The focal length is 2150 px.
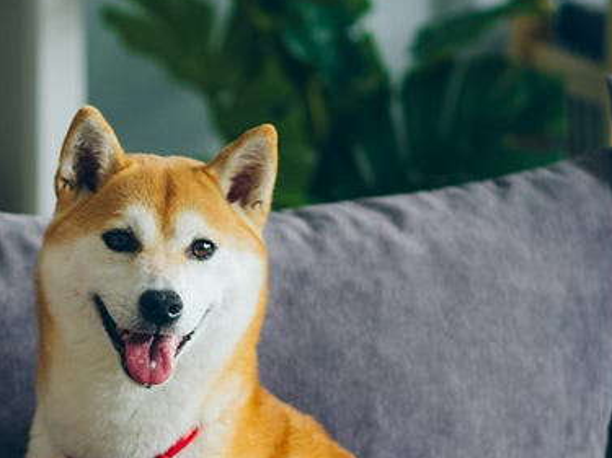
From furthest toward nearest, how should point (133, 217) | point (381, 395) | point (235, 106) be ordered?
point (235, 106)
point (381, 395)
point (133, 217)

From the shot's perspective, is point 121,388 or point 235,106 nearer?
point 121,388

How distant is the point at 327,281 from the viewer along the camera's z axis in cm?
146

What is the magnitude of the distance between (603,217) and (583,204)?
2 centimetres

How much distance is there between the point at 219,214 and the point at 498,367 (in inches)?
15.0

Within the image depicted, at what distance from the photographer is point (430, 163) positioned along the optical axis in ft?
8.19

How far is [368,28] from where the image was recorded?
2619 millimetres

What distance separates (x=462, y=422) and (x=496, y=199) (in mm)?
193

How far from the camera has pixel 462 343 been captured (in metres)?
1.47

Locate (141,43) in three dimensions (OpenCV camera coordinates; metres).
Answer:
(-0.18, -0.21, 2.39)

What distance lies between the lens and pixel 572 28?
249 centimetres

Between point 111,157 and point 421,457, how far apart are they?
374mm

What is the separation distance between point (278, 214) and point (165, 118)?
107 cm

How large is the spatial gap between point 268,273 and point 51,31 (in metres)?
0.71

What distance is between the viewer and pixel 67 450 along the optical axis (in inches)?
46.7

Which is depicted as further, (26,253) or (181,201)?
(26,253)

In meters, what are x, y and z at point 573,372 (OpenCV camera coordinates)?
(0.18, 0.10, 1.52)

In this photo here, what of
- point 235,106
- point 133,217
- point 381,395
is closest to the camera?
point 133,217

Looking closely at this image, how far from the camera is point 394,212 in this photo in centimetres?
154

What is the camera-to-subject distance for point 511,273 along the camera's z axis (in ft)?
4.98

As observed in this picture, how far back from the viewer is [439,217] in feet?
5.06

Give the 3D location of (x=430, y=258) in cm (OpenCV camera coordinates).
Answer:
(8, 2, 150)

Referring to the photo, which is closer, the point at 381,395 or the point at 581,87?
the point at 381,395
